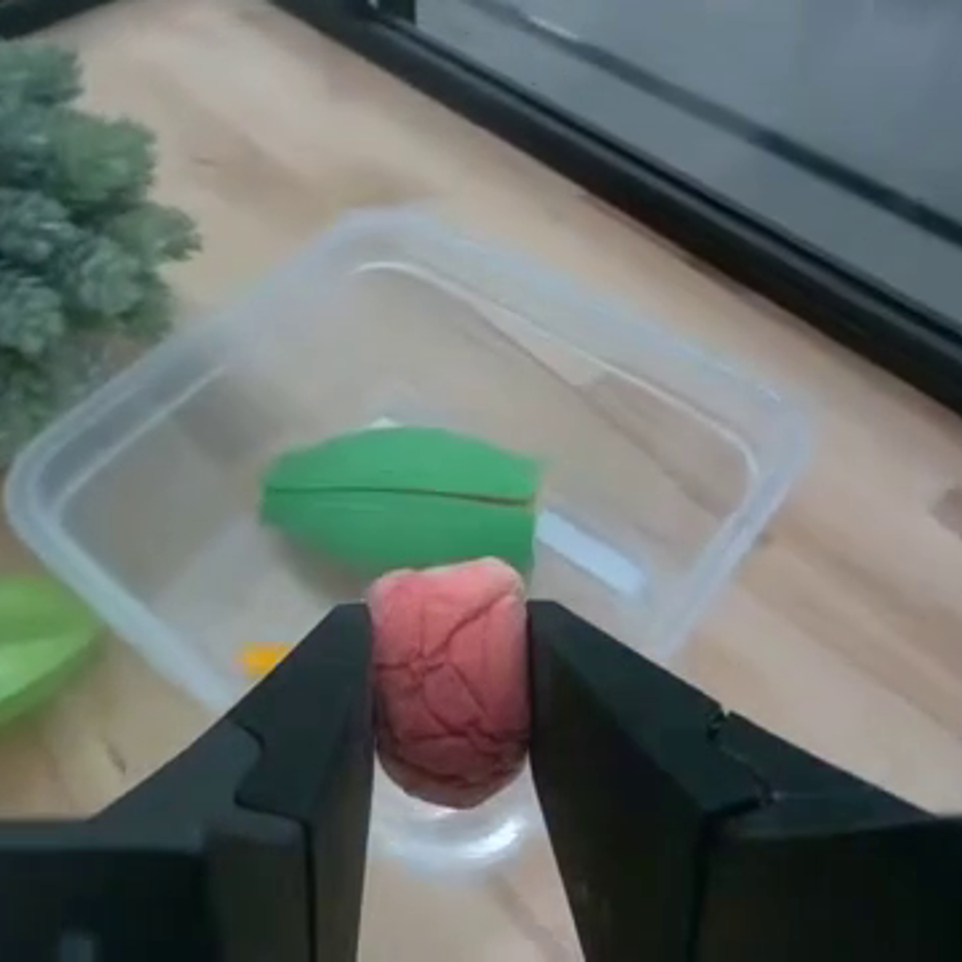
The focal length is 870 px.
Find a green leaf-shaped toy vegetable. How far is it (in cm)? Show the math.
Location: (394, 501)
Edges: (260, 502), (535, 502)
Size in pixels = 535 - 260 = 275 px
True size ≈ 8.7 cm
Distance = focal length × true size / size in pixels = 870 × 8.7 / 275 = 27.5 cm
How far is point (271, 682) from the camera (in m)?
0.081
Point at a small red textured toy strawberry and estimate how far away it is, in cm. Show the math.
Location: (447, 677)
Edges: (445, 567), (459, 807)
Size in pixels = √((459 - 445)² + (807 - 567)²) = 240 px
True size ≈ 2.7 cm
Distance = focal length × true size / size in pixels = 870 × 2.7 / 240 = 9.8 cm
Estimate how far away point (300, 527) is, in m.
0.274
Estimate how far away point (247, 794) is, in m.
0.061
